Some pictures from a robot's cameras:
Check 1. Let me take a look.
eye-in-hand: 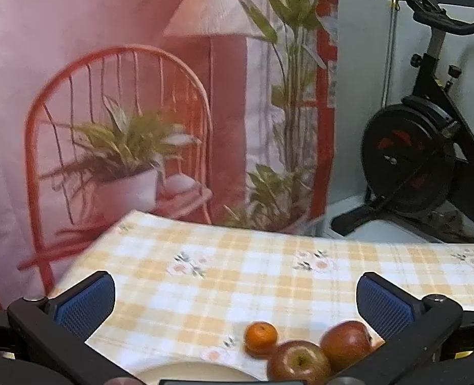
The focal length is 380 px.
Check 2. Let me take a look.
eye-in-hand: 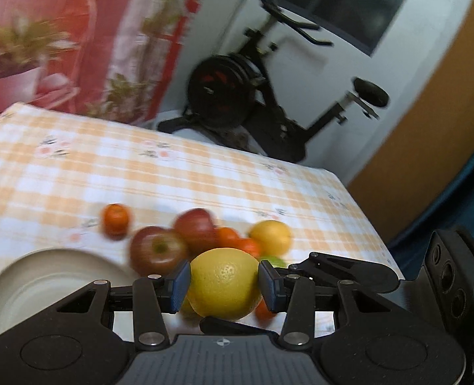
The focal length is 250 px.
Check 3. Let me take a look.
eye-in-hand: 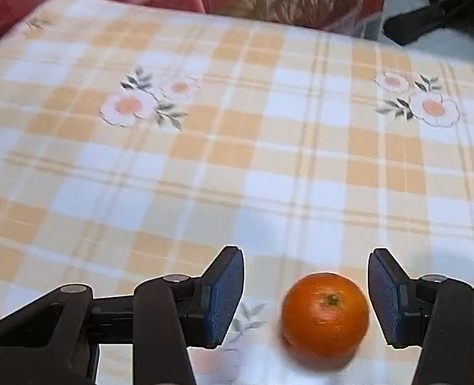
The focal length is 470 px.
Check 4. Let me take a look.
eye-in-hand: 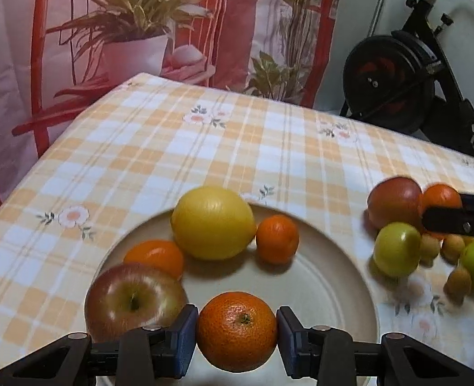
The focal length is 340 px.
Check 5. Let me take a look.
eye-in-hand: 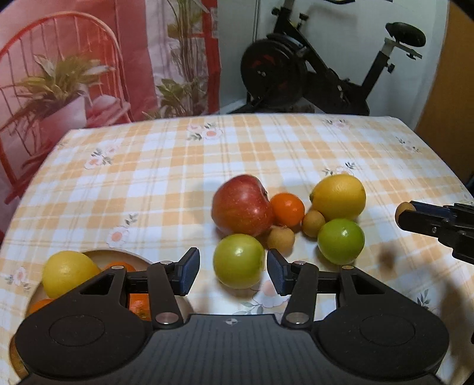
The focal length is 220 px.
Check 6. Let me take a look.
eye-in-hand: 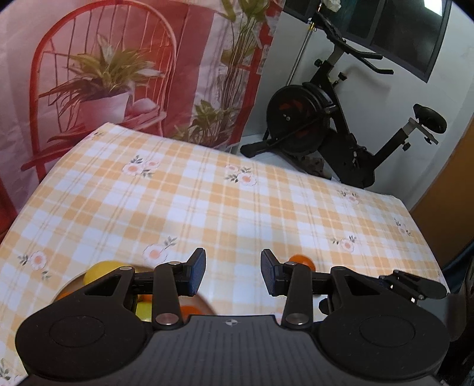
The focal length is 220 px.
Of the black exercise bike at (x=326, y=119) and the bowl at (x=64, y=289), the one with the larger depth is the black exercise bike.
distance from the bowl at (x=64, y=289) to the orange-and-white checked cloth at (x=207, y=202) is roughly 24.7cm
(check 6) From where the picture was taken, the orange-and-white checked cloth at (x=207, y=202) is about 35.2cm away.
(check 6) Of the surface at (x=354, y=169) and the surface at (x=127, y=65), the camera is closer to the surface at (x=127, y=65).
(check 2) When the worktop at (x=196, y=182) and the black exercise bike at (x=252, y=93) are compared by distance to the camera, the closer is the worktop.
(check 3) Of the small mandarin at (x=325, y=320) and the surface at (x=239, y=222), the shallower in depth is the small mandarin at (x=325, y=320).
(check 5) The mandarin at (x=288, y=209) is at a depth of 22.1cm.
